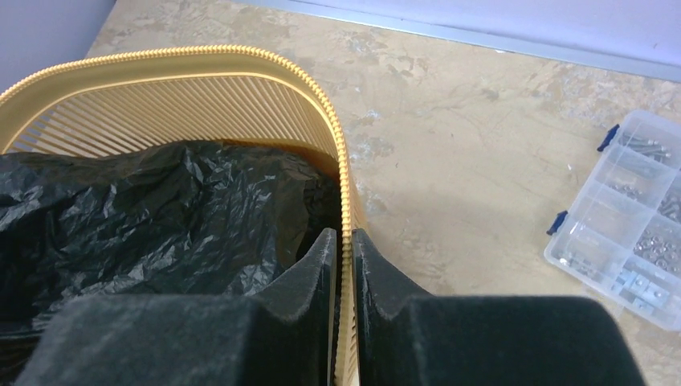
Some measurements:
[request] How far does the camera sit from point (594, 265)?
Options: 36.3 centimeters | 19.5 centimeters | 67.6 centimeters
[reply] 36.3 centimeters
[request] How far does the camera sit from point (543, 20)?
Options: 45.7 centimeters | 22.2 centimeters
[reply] 45.7 centimeters
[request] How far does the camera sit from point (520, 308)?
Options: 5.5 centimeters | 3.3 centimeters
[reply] 3.3 centimeters
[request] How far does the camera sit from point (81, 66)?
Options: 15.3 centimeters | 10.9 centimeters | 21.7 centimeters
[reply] 21.7 centimeters
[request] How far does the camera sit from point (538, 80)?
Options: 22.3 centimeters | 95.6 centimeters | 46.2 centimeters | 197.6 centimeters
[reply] 46.2 centimeters
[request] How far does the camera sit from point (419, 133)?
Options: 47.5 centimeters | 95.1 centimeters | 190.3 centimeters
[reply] 47.5 centimeters
